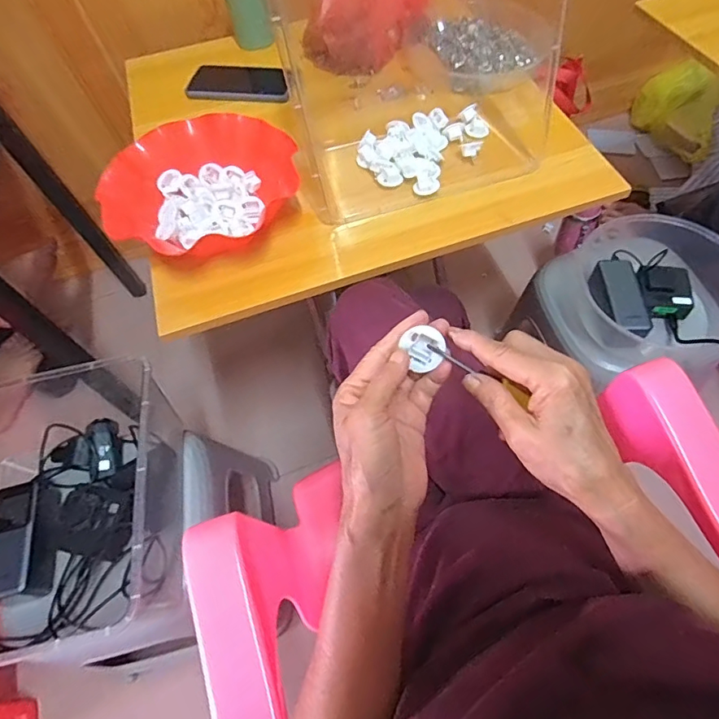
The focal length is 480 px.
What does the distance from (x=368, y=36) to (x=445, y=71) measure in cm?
13.9

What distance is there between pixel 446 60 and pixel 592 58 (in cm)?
87.1

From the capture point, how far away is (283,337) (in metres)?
1.059

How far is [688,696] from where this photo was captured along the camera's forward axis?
22.0cm

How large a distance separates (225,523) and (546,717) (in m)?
0.303

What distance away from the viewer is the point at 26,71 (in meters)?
0.924

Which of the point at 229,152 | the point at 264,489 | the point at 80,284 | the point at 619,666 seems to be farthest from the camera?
the point at 80,284

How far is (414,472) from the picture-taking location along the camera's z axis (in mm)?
318

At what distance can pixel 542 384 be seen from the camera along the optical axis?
0.943 feet

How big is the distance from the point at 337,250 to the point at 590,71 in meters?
1.290

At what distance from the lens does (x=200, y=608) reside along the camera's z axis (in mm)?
425

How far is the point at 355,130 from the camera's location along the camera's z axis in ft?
2.315

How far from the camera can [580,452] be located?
0.278m

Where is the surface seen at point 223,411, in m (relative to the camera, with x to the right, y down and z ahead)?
(-0.290, 0.108, 1.097)

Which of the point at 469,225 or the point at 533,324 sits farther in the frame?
the point at 533,324

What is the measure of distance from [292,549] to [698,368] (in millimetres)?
881

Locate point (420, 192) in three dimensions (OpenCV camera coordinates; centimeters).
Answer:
(8.0, -21.5, 60.4)

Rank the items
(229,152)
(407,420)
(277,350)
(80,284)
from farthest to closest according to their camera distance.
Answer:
(80,284) > (277,350) > (229,152) > (407,420)

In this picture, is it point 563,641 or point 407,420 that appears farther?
point 407,420

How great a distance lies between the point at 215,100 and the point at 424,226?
42.5 cm

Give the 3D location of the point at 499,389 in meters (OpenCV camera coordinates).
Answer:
(0.094, 0.019, 0.314)

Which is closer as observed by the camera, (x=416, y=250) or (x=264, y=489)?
(x=416, y=250)

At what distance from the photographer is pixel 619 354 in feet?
2.266
